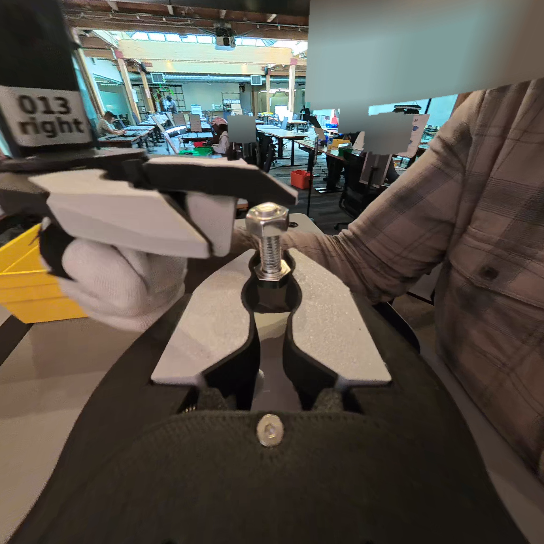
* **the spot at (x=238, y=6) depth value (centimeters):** 311
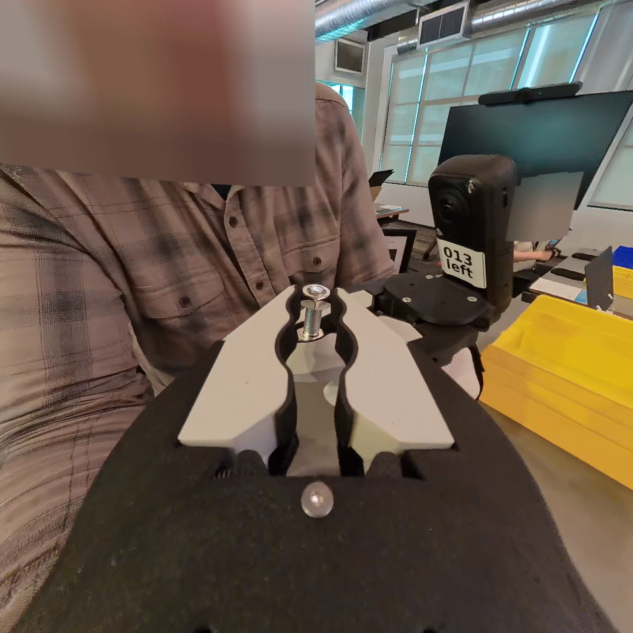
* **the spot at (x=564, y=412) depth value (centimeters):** 30
